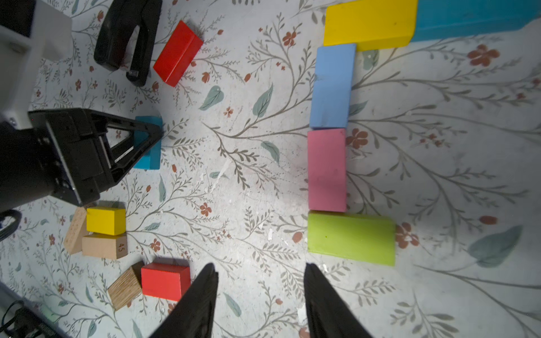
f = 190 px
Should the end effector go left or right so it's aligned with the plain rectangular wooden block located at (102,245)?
From what I can see, left.
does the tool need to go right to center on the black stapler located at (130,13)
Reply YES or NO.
NO
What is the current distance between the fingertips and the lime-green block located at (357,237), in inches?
My estimate: 3.3 inches.
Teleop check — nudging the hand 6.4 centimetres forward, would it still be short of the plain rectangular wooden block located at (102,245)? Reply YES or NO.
YES
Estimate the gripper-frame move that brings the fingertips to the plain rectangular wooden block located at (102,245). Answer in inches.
You'd move 8.4 inches left, 4.4 inches down and 4.5 inches forward.
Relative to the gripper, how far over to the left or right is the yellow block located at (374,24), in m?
It's 0.082 metres right.
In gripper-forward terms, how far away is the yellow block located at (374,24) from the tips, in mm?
107 millimetres in the pointing direction.
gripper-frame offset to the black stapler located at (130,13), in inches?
In the end effector's frame, the offset from the fingertips to the black stapler located at (130,13) is 5.9 inches left, 5.4 inches up and 7.8 inches forward.
